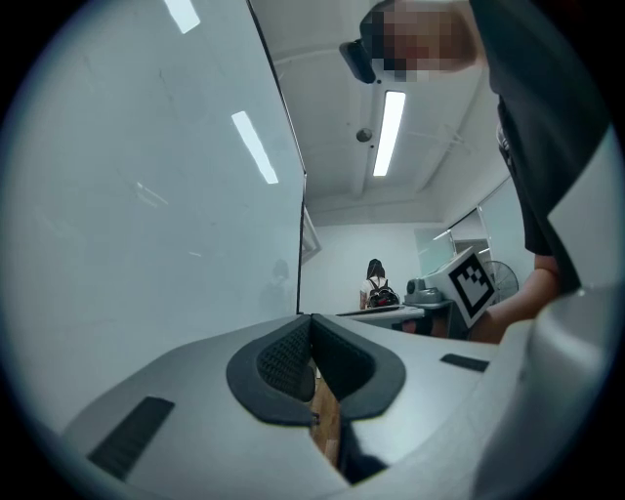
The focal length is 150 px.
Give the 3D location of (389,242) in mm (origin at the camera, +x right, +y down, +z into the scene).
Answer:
(1457, -88, 2579)

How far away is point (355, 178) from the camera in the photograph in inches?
100.52

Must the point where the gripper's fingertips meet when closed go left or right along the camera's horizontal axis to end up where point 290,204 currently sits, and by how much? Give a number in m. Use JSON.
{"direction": "left", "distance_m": 0.067}

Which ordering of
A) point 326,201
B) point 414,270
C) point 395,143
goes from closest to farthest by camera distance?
point 395,143 < point 414,270 < point 326,201

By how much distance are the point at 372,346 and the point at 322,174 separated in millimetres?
2951

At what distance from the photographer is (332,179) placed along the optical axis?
2747 mm

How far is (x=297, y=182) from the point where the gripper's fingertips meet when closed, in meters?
0.461

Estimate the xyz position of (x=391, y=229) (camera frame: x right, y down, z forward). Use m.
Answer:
(1.547, -0.358, 2.652)

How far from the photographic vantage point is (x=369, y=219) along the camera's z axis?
9.226ft

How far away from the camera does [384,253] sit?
2537 mm

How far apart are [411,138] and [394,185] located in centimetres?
114.4

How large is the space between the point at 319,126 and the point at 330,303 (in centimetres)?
280.3

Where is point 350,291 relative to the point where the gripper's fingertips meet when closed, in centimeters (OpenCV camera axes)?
(66.1, 71.7, 234.8)

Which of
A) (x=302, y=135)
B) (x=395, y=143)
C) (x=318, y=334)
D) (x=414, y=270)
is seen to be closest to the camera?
(x=318, y=334)

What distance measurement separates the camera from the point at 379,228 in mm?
2709

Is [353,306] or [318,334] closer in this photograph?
[318,334]

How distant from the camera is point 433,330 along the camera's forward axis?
11.5cm

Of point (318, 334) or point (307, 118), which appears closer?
point (318, 334)

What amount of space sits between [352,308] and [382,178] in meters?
2.563

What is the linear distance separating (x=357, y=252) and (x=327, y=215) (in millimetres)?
1010

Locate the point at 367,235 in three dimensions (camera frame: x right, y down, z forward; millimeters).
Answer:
(1073, -221, 2710)

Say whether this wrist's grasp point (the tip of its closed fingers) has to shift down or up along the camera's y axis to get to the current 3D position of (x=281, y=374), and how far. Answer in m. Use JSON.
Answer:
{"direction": "down", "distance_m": 0.020}

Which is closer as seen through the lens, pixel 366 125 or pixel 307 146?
pixel 366 125

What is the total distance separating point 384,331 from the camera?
0.075 meters

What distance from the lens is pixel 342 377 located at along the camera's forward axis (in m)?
0.069

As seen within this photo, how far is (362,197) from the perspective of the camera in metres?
2.989

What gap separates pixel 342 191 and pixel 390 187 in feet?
3.506
